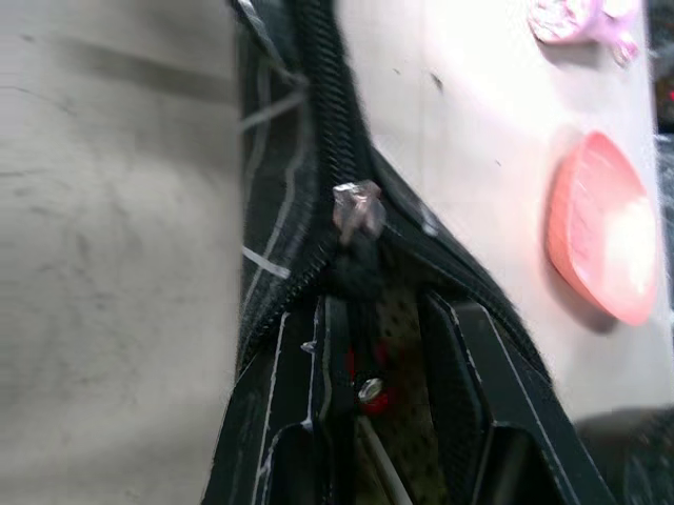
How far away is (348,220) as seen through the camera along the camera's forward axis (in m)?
0.079

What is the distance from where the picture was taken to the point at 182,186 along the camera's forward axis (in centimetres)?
17.3

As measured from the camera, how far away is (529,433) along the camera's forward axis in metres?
0.057

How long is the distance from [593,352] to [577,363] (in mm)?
28

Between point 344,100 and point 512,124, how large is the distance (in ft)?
0.926

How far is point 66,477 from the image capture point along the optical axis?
14.1cm

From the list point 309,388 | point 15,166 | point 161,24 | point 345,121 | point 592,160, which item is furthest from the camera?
point 592,160

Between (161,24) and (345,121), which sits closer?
(345,121)

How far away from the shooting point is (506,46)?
32.8 centimetres

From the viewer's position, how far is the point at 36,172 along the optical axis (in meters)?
0.145

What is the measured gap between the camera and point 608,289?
34.2 cm

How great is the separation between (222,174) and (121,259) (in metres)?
0.056

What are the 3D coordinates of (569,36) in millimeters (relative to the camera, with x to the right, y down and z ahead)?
(192, -176, 332)

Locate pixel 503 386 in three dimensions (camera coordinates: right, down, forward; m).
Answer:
(0.026, 0.020, 0.061)

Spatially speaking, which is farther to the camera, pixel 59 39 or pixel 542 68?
pixel 542 68

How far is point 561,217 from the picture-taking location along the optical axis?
31.1 centimetres

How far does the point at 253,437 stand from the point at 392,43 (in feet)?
0.838

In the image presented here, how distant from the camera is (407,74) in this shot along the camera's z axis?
259 millimetres

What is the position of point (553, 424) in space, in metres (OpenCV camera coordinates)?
(0.031, 0.024, 0.058)

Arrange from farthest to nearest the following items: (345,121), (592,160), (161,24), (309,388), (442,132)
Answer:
(592,160), (442,132), (161,24), (345,121), (309,388)

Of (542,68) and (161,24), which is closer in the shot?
(161,24)

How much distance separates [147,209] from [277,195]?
0.093 metres

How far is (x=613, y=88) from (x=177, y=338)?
492mm
